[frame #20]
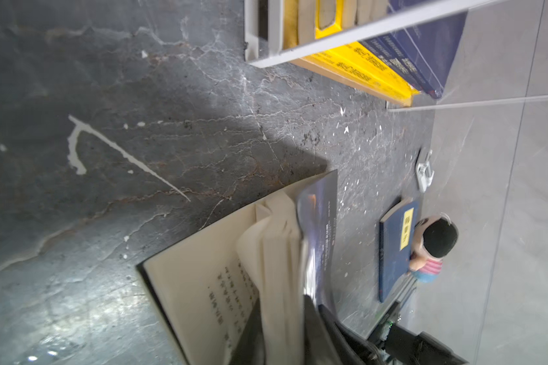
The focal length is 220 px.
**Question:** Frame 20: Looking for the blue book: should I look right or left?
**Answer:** Right

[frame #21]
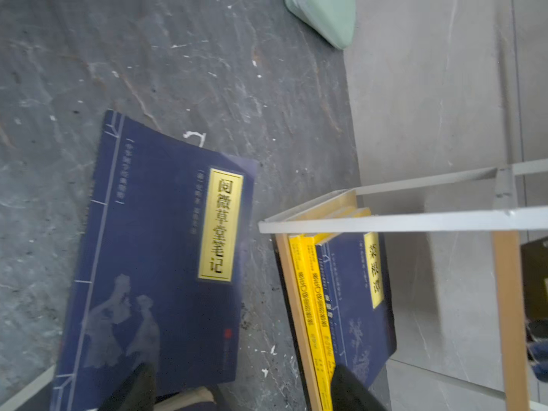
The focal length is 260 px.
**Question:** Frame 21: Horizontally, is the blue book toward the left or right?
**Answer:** Left

